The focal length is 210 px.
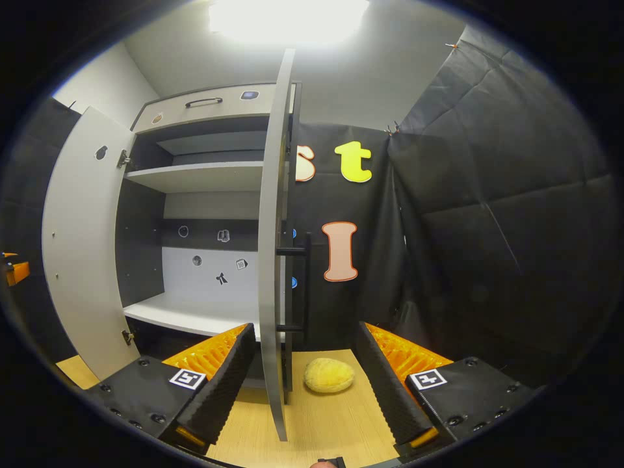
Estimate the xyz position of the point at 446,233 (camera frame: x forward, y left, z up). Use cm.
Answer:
(17.4, -13.2, 0.1)

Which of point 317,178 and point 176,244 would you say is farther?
point 317,178

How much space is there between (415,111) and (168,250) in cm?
35.9

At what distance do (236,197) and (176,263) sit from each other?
4.44 inches

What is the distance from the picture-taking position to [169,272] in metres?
0.20

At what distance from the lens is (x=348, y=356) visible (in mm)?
240

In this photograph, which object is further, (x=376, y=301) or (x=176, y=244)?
(x=376, y=301)

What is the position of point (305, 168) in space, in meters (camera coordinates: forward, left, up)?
(0.278, 0.008, 0.105)

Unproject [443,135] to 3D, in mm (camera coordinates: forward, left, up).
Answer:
(152, -129, 110)

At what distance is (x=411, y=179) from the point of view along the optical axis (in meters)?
0.23

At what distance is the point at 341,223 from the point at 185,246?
20.1 centimetres

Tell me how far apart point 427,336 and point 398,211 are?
0.658 ft

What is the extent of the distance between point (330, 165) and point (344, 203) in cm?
6.7

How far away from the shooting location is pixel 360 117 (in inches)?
11.86

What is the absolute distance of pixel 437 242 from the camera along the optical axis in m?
0.19

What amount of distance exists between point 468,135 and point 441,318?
0.21 meters

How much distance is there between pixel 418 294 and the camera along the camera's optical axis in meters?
0.24

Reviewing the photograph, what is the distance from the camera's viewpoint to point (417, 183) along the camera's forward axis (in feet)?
0.71

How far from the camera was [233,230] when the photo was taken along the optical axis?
21.2cm

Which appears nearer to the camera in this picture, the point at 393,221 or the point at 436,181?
the point at 436,181

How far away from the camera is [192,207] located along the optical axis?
0.674 feet
